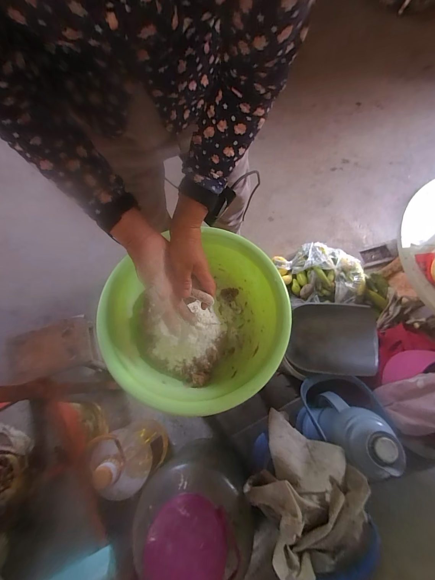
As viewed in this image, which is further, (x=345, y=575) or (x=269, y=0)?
(x=345, y=575)

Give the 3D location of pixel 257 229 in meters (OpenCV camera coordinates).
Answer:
(0.192, -0.287, 1.210)

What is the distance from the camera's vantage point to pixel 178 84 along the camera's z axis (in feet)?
1.109

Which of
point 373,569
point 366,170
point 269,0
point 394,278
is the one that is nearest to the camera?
point 269,0

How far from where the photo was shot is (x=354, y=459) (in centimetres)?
55.5

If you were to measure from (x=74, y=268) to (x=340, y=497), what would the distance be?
119.4 cm

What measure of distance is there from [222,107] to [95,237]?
971 millimetres

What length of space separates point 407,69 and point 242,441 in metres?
2.456

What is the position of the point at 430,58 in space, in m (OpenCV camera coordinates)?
(1.413, -1.537, 1.686)

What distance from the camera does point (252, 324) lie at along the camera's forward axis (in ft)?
1.867

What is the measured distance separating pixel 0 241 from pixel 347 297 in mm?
1562

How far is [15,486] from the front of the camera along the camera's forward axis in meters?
0.470

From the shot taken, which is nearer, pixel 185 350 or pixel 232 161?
pixel 232 161

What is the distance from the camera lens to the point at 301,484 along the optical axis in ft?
1.664

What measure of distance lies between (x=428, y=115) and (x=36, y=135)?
213.2cm

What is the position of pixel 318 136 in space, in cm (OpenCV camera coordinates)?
(57.8, -87.7, 144.6)

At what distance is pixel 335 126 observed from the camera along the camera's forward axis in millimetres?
1451

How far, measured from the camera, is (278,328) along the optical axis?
1.493 feet

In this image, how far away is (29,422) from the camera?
54.1 cm

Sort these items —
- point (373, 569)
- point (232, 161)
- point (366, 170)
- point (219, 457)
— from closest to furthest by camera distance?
point (232, 161) < point (373, 569) < point (219, 457) < point (366, 170)

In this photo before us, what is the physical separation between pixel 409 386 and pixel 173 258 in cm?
66.2

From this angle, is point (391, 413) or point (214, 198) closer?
point (214, 198)

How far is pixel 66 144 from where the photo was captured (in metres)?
0.307
